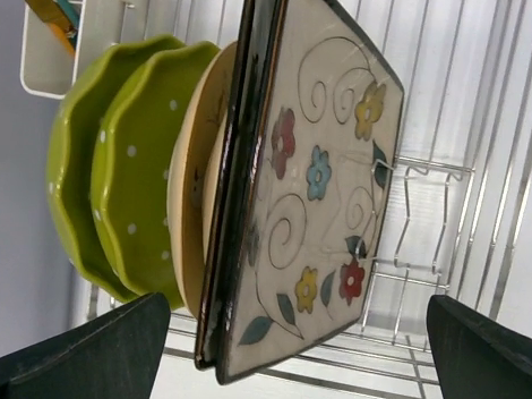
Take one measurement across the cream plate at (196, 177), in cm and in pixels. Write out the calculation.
True size ≈ 12.5 cm
Edge pixels: (178, 287), (209, 62)
Apparent size = √((209 - 178)² + (287 - 62)²) = 227 px
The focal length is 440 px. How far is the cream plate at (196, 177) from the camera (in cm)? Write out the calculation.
Depth = focal length · true size / apparent size = 440 · 12.5 / 227 = 24.2 cm
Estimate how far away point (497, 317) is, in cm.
43.1
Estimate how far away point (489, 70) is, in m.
0.410
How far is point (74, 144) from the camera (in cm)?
25.0
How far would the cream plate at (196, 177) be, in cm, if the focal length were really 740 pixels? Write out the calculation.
Depth = focal length · true size / apparent size = 740 · 12.5 / 227 = 40.7 cm
